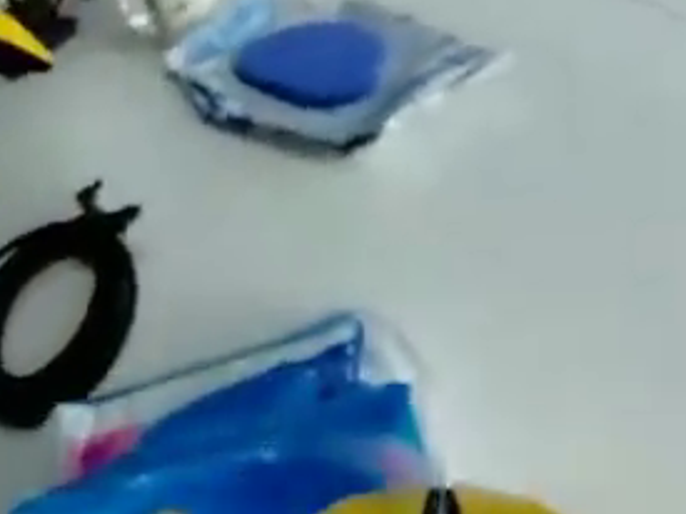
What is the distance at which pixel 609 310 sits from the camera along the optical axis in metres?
0.168

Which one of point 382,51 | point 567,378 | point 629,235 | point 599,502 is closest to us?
point 599,502

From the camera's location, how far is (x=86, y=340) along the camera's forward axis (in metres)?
0.202

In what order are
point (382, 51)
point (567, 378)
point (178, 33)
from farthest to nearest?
1. point (178, 33)
2. point (382, 51)
3. point (567, 378)

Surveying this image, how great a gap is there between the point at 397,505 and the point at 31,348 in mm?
202

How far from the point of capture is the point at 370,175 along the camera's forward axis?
9.32 inches

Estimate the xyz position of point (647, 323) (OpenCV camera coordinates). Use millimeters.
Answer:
(104, 23, 160)

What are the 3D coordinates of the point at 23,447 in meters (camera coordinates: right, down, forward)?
(-0.139, 0.079, 0.185)

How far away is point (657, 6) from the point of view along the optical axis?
29.9 centimetres

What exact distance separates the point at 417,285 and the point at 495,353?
40mm

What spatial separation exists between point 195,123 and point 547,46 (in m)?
0.215

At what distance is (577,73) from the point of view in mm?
259

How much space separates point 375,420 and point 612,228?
4.77 inches

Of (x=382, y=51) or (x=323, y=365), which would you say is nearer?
(x=323, y=365)

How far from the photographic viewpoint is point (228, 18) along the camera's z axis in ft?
1.145

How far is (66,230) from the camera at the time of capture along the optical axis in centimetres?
24.7

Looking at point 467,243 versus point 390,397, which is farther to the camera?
point 467,243

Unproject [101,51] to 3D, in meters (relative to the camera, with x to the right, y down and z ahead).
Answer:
(-0.234, -0.189, 0.435)

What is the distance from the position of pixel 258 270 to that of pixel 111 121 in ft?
0.656

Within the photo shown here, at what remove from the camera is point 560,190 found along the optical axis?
0.208 m

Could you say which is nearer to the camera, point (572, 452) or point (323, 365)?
point (572, 452)

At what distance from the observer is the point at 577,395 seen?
0.152 m

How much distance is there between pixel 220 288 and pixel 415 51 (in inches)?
6.65
